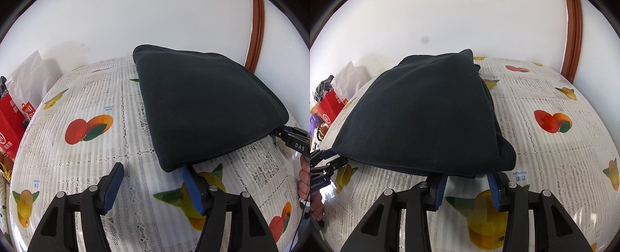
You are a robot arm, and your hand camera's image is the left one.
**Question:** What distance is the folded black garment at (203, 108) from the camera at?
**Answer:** Around 12.7cm.

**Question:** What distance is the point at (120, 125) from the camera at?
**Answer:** Around 16.6cm.

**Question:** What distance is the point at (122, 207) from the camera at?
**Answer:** Around 9.8cm.

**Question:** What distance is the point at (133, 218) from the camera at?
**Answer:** Around 9.1cm.

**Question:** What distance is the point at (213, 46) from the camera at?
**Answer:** Around 40.7cm.

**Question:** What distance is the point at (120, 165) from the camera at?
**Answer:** Around 11.0cm.

